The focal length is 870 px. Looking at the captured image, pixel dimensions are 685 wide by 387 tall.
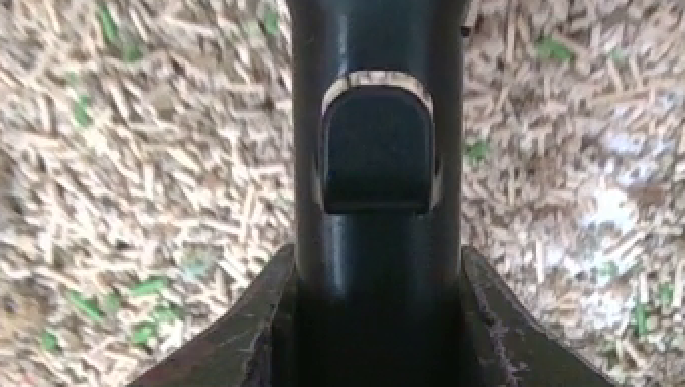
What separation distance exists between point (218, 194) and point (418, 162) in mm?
76

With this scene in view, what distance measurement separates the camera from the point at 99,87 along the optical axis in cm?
17.2

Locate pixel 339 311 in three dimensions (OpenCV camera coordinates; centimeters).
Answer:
(0.0, 1.5, 11.5)

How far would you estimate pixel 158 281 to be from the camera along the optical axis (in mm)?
185

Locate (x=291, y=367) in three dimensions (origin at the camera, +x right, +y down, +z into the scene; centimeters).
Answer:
(-0.6, 2.1, 10.8)

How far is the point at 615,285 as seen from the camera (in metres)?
0.186

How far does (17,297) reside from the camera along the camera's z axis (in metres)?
0.191

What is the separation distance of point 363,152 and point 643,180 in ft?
0.288

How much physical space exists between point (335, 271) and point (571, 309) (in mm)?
92

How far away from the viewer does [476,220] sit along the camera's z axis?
18.1 cm

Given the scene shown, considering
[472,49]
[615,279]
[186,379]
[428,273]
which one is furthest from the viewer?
[615,279]

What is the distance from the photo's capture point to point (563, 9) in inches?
6.34

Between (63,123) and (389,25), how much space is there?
0.092 meters

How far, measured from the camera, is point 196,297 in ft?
0.611

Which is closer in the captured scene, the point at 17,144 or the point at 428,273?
the point at 428,273

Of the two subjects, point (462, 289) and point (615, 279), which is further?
point (615, 279)

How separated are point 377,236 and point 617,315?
96 mm

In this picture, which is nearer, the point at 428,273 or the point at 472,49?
the point at 428,273

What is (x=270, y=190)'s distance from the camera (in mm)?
176

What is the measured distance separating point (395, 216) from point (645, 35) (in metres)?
0.078

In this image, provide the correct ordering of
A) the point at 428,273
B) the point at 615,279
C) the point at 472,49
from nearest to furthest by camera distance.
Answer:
the point at 428,273 < the point at 472,49 < the point at 615,279

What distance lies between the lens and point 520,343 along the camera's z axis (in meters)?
0.102

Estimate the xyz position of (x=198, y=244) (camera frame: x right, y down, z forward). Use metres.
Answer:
(-0.029, 0.010, 0.182)
